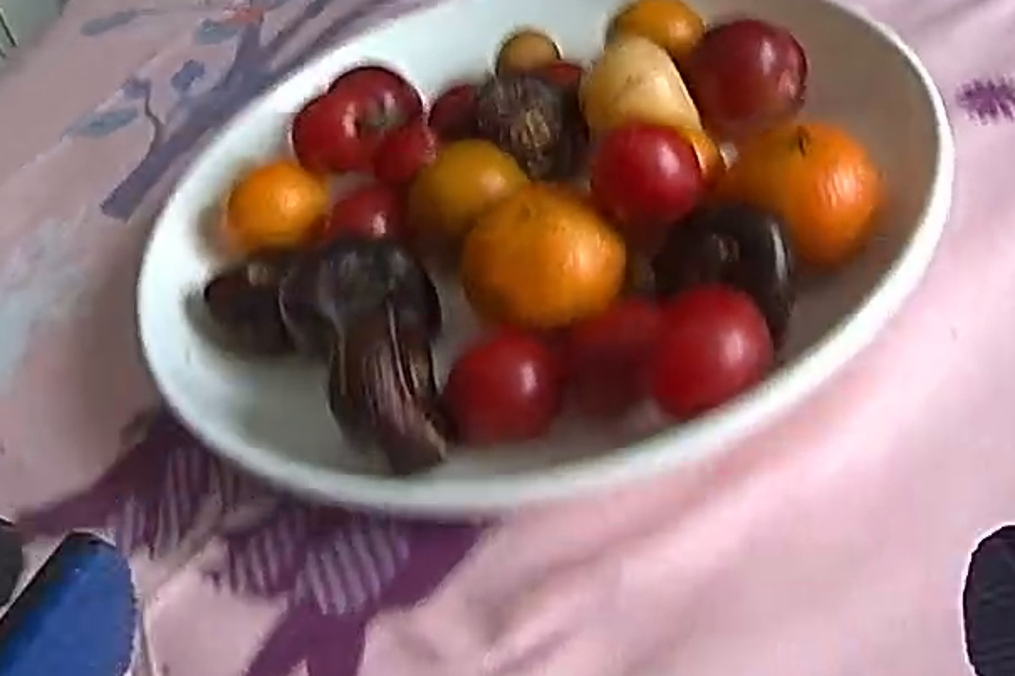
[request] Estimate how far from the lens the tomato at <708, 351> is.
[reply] I'd estimate 0.226 m.
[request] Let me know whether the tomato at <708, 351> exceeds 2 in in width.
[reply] no
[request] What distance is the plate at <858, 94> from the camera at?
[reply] Depth: 0.325 m.
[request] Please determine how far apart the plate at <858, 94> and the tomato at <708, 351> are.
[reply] Around 0.138 m, point to point.
